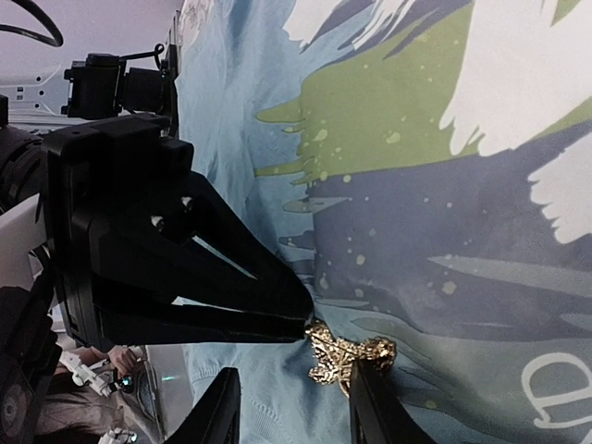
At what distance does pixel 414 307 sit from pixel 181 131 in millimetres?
303

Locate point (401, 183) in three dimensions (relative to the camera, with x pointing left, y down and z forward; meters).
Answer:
(-0.032, -0.010, 0.086)

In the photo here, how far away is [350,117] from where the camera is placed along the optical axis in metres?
0.104

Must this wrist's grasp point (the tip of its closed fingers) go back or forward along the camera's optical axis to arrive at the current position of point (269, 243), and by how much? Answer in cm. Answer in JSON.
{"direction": "forward", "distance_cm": 5.4}

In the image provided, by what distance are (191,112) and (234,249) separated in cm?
21.0

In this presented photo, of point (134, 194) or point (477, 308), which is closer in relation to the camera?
point (477, 308)

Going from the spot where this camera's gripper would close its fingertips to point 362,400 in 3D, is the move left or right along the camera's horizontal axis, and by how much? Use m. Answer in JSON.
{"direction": "right", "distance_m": 0.018}

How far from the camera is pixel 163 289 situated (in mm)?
98

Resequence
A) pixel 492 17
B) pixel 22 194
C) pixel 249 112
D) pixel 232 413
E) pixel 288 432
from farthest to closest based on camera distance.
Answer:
pixel 249 112 → pixel 288 432 → pixel 22 194 → pixel 232 413 → pixel 492 17

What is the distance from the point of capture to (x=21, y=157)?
11.3 centimetres

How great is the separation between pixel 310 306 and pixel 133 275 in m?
0.064

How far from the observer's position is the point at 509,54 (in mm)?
56

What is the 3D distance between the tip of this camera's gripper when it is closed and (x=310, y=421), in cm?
3.7

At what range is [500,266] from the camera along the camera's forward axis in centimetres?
6.0

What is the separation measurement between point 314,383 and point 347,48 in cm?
12.8

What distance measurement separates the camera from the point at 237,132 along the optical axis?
0.610 ft

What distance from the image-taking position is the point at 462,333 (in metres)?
0.067

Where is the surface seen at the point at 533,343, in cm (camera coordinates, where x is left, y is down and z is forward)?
(-5.3, 2.7, 5.1)

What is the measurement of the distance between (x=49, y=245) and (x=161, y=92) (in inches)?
14.05

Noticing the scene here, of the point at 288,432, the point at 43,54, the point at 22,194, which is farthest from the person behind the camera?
the point at 43,54

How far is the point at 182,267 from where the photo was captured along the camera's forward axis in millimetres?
97

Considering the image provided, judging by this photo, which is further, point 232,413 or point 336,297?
point 336,297

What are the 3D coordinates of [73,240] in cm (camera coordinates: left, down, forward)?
(7.4, 0.7, 9.2)

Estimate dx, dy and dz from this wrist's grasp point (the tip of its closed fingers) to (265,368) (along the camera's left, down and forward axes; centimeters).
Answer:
(1.2, 2.1, 5.0)

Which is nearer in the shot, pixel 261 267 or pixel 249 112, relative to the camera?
pixel 261 267

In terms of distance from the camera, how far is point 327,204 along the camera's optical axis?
112mm

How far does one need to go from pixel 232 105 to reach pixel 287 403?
0.175 meters
